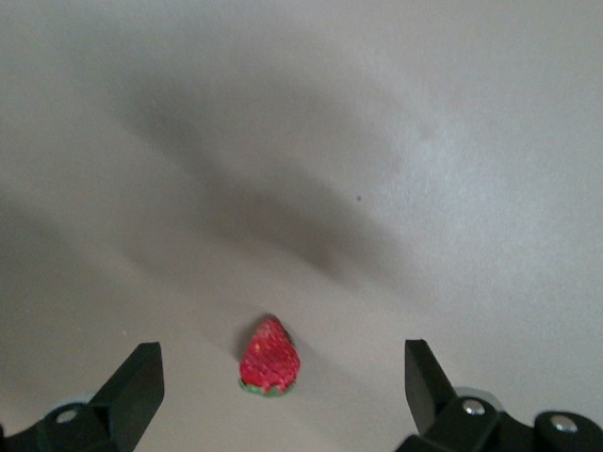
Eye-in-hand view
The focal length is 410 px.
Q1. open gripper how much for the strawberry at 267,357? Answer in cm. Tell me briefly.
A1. Width-wise, the strawberry at 267,357 comes in at 2.9 centimeters.

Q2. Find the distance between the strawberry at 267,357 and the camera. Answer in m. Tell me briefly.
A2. The depth of the strawberry at 267,357 is 0.205 meters.

